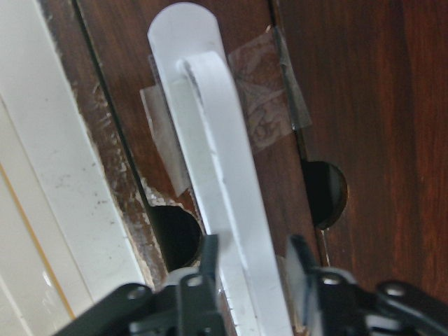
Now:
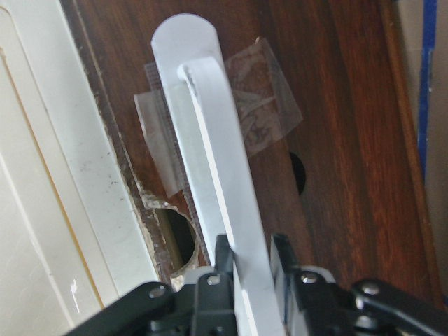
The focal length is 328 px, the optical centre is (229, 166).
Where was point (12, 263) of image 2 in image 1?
out of view
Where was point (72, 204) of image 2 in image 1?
[46, 230]
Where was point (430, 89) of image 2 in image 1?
out of view
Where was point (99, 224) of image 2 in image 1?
[82, 254]
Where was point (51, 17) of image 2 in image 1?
out of view
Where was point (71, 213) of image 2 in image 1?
[44, 242]
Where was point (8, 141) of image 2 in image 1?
out of view
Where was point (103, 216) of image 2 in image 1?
[87, 245]
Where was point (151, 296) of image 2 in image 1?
on the gripper
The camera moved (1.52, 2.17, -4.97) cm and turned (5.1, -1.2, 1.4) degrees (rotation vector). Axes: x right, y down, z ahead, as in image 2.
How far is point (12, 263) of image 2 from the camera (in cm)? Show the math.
In image 1: out of view, so can't triangulate
Depth by eye ≈ 19.6 cm
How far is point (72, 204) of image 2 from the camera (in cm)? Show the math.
In image 1: (46, 230)
Lens distortion: small
Without the rotation = (46, 230) rotated by (-5.1, 1.2, -1.4) degrees = (53, 264)
Parallax in y = 264 − 204 = 60 px
Pixels from centre = 264 − 166 = 98 px
Depth = (focal length × move down − pixels from centre × move ahead) ÷ parallax = (328 × 2.17 − 98 × (-4.97)) ÷ 60 = (711.76 − (-487.06)) ÷ 60 = 1198.82 ÷ 60 = 20.0 cm
